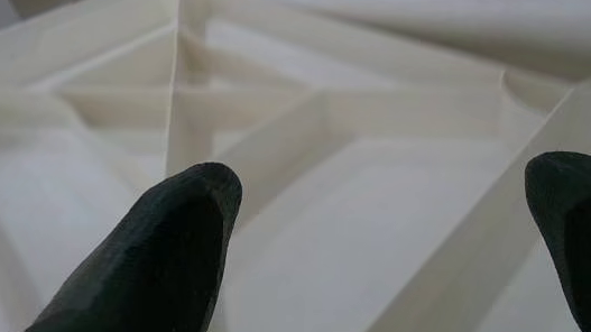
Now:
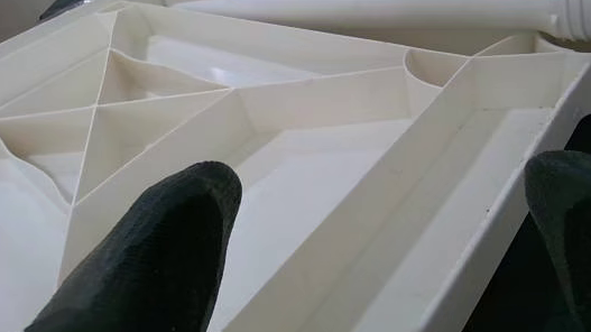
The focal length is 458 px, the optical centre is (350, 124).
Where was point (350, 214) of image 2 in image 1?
[466, 239]
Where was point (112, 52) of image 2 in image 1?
[180, 33]
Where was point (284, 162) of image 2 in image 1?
[367, 169]
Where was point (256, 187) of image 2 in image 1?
[340, 193]
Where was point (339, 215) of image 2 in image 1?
[457, 239]
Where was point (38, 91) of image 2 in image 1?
[96, 62]
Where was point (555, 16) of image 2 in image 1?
out of view
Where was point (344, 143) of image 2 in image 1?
[431, 157]
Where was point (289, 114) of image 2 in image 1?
[373, 121]
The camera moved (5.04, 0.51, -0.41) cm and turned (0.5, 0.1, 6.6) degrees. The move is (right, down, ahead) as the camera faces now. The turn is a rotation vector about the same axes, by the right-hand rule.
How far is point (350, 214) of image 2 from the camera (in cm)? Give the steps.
Match in image 1: (466, 239)
Lens distortion: small
Without the rotation = (466, 239) rotated by (-0.5, -0.1, -6.6) degrees = (478, 229)
Parallax in x = 478 − 350 = 128 px
Pixels from centre = 478 − 350 = 128 px
Depth = (focal length × move right − pixels from centre × move ahead) ÷ parallax = (458 × 5.04 − 128 × (-0.41)) ÷ 128 = (2308.32 − (-52.48)) ÷ 128 = 2360.8 ÷ 128 = 18.4 cm
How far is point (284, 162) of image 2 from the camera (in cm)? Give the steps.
Match in image 1: (367, 169)
Lens distortion: small
Without the rotation = (367, 169) rotated by (-0.5, -0.1, -6.6) degrees = (372, 171)
Parallax in x = 372 − 284 = 88 px
Pixels from centre = 372 − 350 = 22 px
Depth = (focal length × move right − pixels from centre × move ahead) ÷ parallax = (458 × 5.04 − 22 × (-0.41)) ÷ 88 = (2308.32 − (-9.02)) ÷ 88 = 2317.34 ÷ 88 = 26.3 cm
